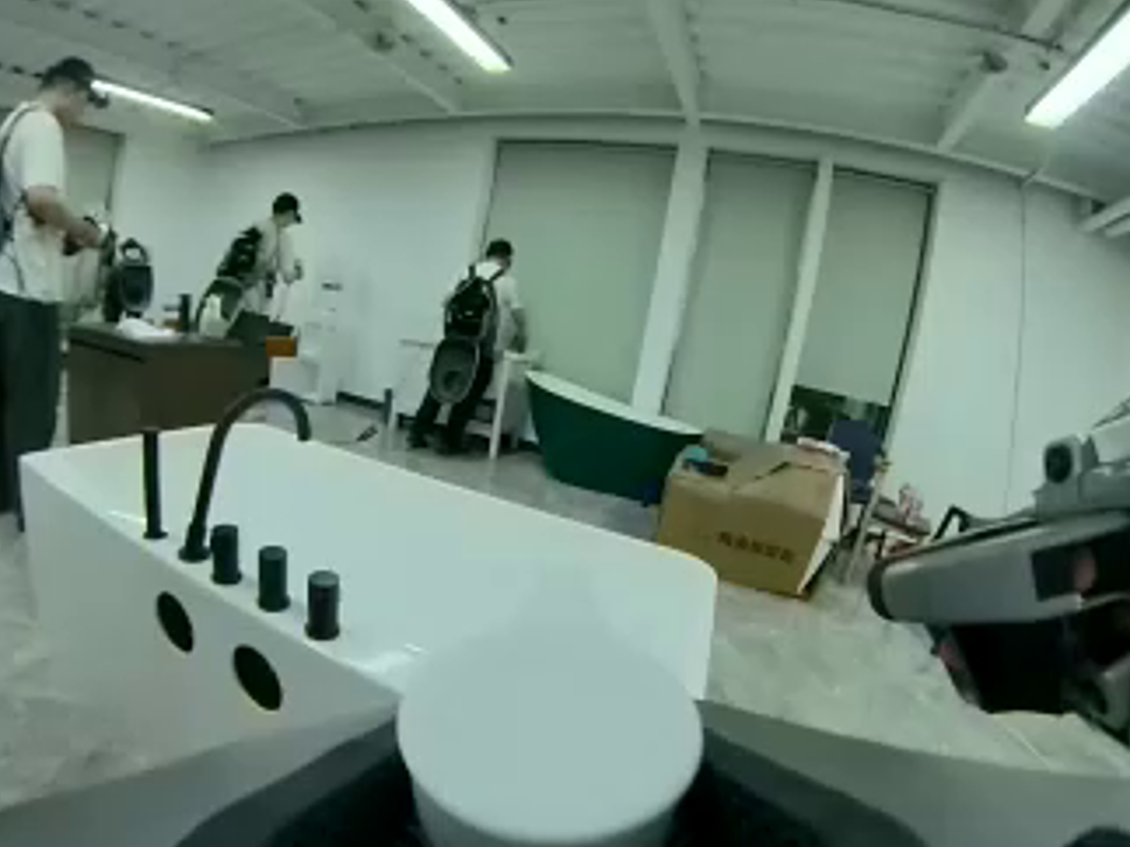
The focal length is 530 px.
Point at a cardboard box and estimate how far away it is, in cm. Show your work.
Position in the image: (764, 519)
Opposite edges: (667, 495), (835, 529)
Size in pixels = sqrt((835 - 667)^2 + (529 - 495)^2) = 171 px
Real size: about 78.2 cm
Distance = focal length * real size / size in pixels = 530 * 78.2 / 171 = 242.4 cm
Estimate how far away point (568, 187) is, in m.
3.994
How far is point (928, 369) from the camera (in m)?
3.042
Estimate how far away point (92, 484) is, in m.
0.928
